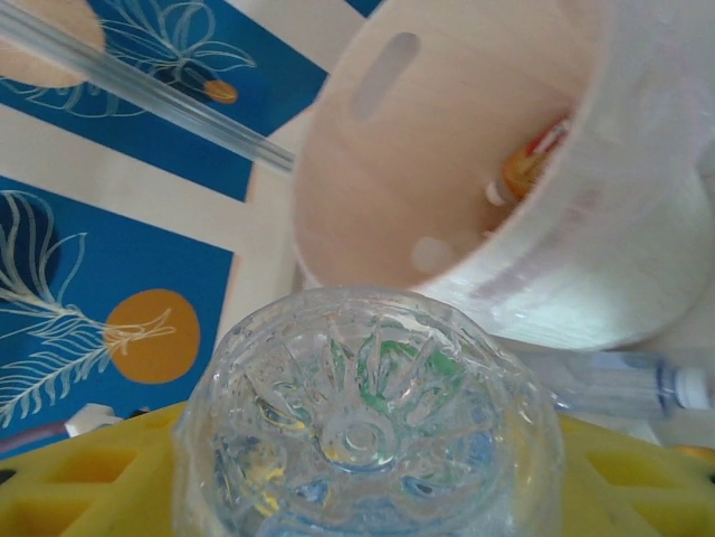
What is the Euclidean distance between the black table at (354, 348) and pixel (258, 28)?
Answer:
I don't see any black table in this image.
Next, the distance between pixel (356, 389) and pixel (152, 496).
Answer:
1.4 inches
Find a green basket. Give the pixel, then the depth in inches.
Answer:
No green basket in view, so I can't say.
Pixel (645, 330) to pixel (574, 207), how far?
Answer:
9.5 inches
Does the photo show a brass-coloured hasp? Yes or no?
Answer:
No
